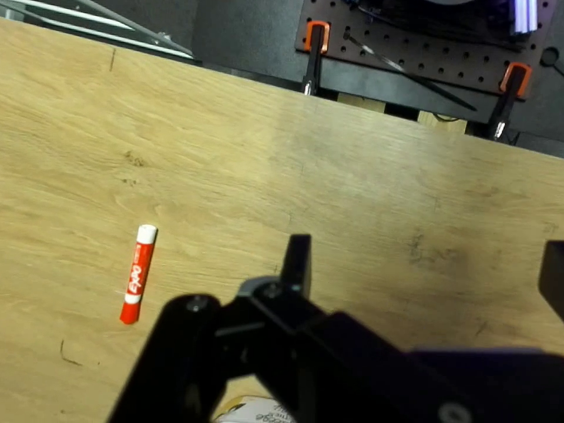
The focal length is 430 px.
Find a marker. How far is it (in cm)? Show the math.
Location: (138, 272)
Endpoints: (128, 324), (149, 224)
Span in pixels = sqrt((149 - 128)^2 + (324 - 224)^2) = 102 px
Real span ≈ 12.7 cm
Depth = focal length * real span / span in pixels = 430 * 12.7 / 102 = 53.5 cm
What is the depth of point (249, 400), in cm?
52.5
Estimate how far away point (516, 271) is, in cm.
47.3
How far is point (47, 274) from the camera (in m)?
0.523
